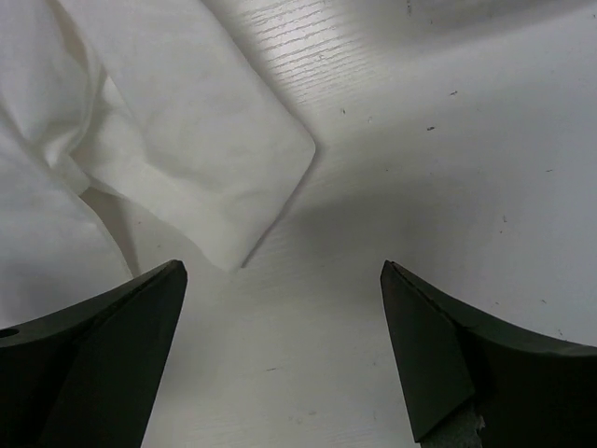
How far does the camera sit from the spot at pixel (497, 68)? A rough figure will do.
20 cm or so.
What's the z-distance of the sleeve at pixel (197, 140) from the camera? A rough figure will do.
22 cm, roughly.
Is the spot at pixel (354, 24) in excess of 40 cm from the lens?
No.
Along the viewing direction, how far away is the spot at pixel (49, 417)? A rough figure will do.
It's about 7 cm away.
which one closer to camera, the spot at pixel (126, 260) or the spot at pixel (329, 81)?
The spot at pixel (329, 81) is closer.
Measure the spot at pixel (49, 417) to the sleeve at pixel (197, 140), straight line. A rough figure will do.
Somewhere around 18 cm.
Would you say the spot at pixel (132, 329) sits under 6 cm away from the camera?
No.
what depth is the spot at pixel (254, 184) at
A rough figure will do.
23 cm.
